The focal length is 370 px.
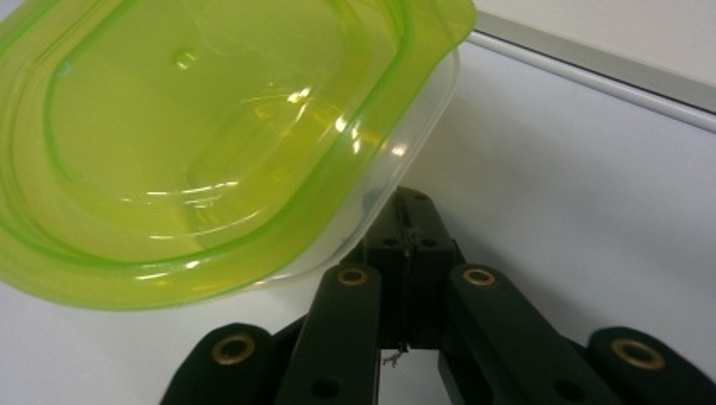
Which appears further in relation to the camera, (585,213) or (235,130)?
(235,130)

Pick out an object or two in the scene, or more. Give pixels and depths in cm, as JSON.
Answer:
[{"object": "green-lidded tub", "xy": [220, 134], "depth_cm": 13.3}]

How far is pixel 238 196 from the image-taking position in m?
0.115

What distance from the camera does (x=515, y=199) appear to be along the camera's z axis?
11.5 cm

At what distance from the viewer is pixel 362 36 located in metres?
0.146

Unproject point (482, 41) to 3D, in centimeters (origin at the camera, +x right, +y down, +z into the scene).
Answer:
(4.7, -6.0, 13.7)

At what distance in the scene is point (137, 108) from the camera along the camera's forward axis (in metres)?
0.153

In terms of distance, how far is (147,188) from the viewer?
126 mm

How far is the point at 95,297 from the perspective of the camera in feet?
0.346

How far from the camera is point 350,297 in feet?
0.214

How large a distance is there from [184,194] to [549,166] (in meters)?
0.119

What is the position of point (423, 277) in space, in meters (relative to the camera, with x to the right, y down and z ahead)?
(0.014, 0.016, 0.076)

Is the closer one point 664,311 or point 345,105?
point 664,311

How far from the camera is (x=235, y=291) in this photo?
0.100 meters

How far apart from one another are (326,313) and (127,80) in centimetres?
16.0

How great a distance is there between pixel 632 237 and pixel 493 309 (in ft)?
0.236

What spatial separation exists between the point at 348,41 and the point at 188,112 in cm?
7.0

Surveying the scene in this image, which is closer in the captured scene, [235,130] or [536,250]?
[536,250]
